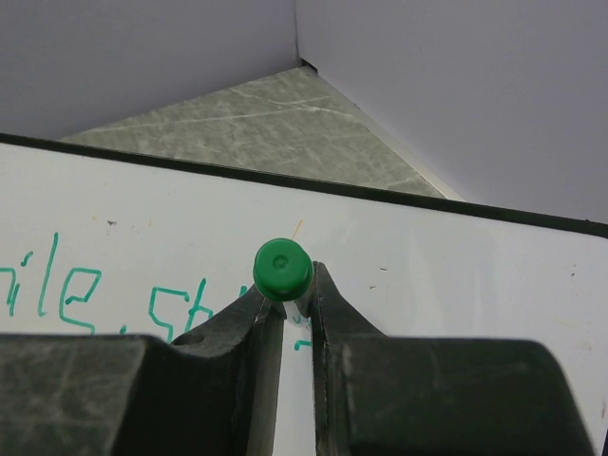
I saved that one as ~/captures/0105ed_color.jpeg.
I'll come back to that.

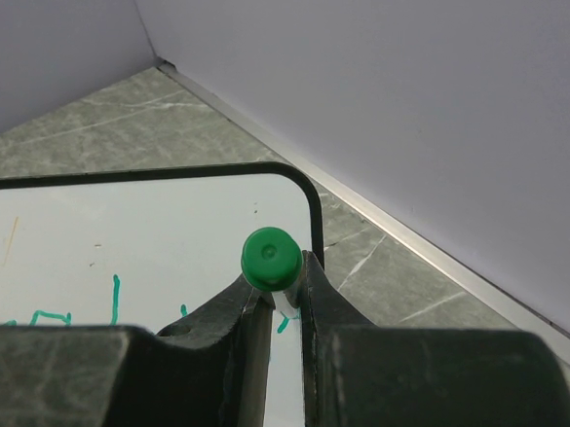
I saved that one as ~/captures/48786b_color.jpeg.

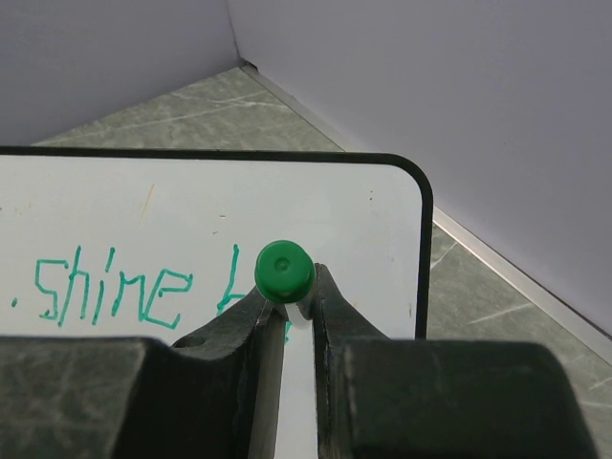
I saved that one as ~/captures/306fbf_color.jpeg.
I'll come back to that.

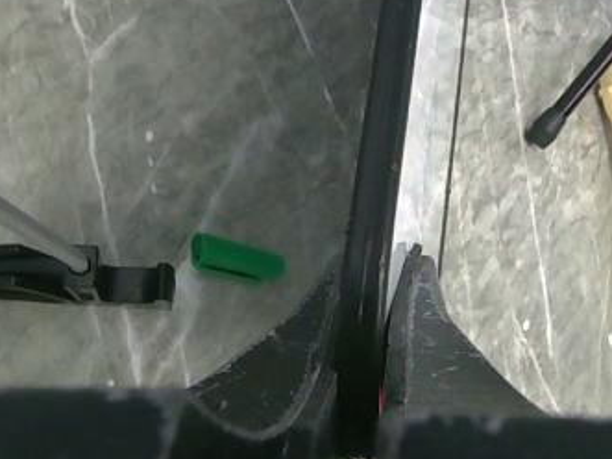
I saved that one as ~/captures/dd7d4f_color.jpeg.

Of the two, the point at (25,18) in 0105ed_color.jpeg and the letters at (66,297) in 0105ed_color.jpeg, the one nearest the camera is the letters at (66,297) in 0105ed_color.jpeg.
